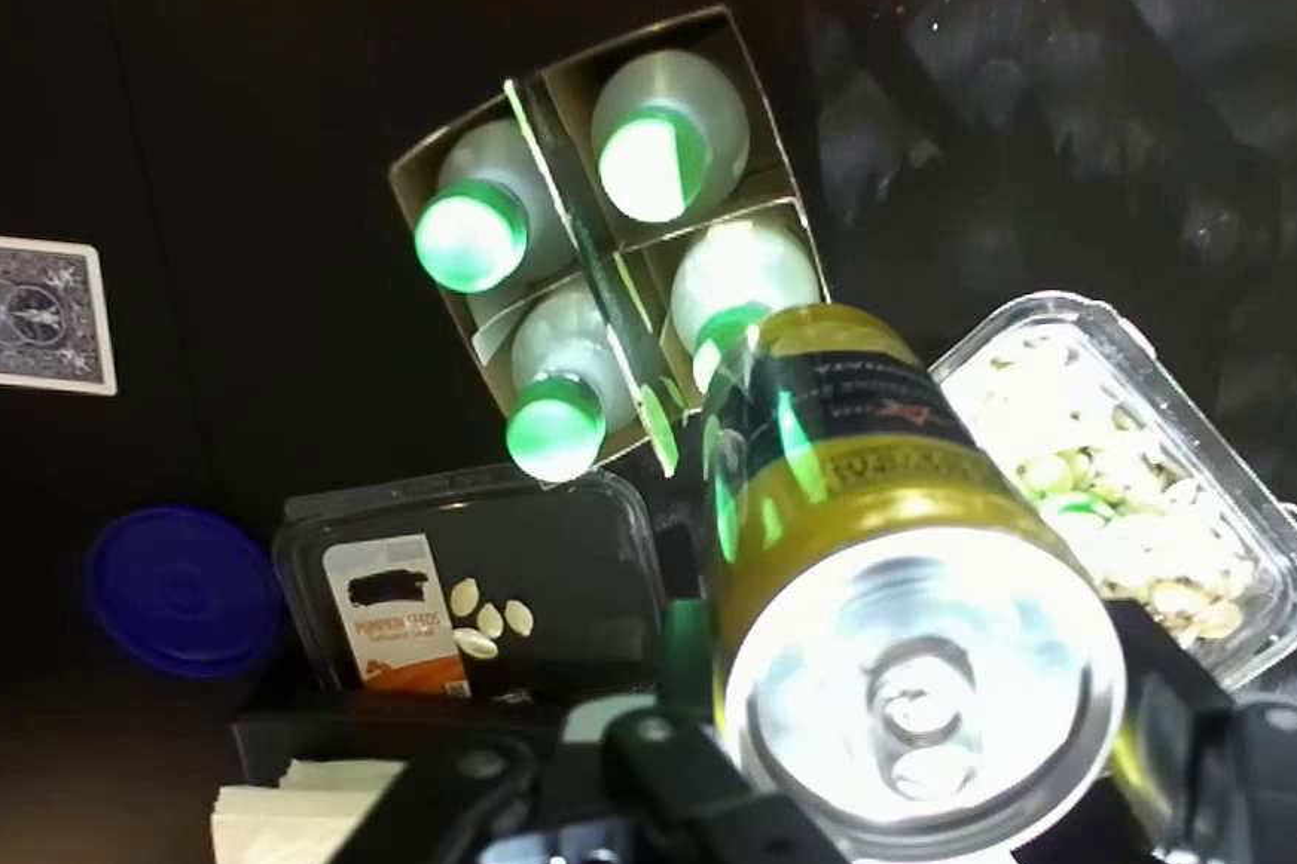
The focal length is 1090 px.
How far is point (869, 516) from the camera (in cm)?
14.5
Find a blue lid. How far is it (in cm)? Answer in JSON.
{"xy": [182, 589], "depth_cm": 51.7}
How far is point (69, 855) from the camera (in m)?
0.595
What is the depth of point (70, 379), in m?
0.481
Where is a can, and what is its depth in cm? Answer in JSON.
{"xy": [921, 656], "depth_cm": 14.4}
